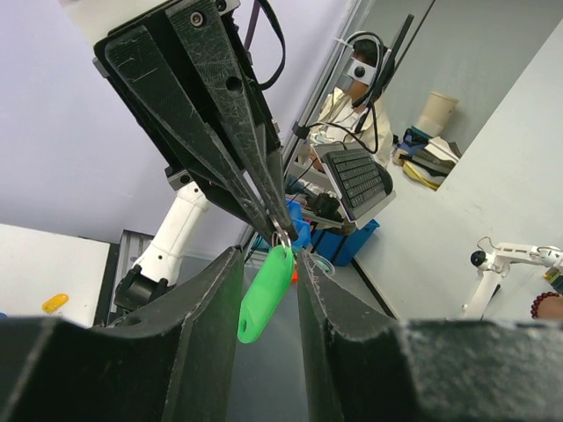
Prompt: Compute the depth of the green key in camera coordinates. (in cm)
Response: The image puts the green key at a depth of 14.7 cm.

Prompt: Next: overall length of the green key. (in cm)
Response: The span of the green key along its longest direction is 4.7 cm.

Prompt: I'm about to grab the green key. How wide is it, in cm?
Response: Measured across, the green key comes to 1.5 cm.

